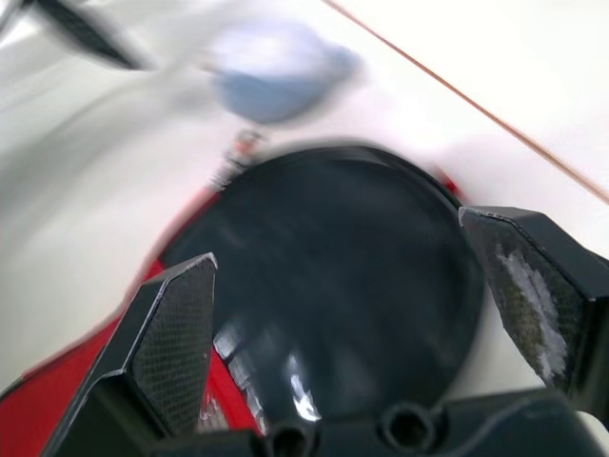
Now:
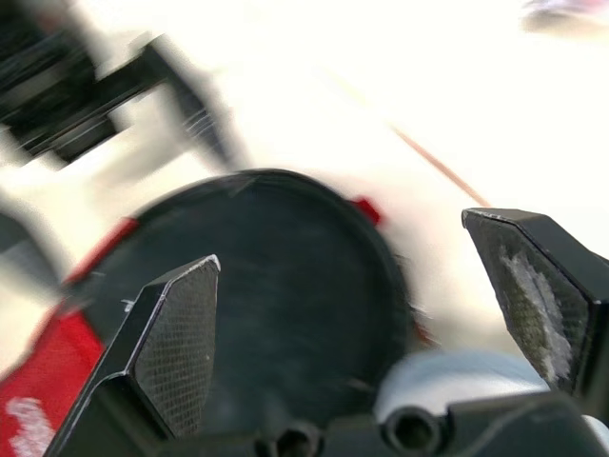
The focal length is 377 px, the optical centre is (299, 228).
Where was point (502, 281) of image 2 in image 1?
on the gripper
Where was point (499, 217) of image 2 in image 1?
on the gripper
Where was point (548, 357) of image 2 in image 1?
on the gripper
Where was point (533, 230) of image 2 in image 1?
on the gripper
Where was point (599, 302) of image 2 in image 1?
on the gripper
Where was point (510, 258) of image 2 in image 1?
on the gripper
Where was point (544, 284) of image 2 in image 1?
on the gripper
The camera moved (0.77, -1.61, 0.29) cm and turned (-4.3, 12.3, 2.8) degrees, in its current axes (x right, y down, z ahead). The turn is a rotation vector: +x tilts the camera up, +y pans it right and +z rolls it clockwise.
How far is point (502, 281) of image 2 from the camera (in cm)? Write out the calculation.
In image 1: it moves with the camera, so can't triangulate
Depth by eye ≈ 8.3 cm
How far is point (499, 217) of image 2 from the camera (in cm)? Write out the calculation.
In image 1: it moves with the camera, so can't triangulate
Depth by eye ≈ 8.1 cm
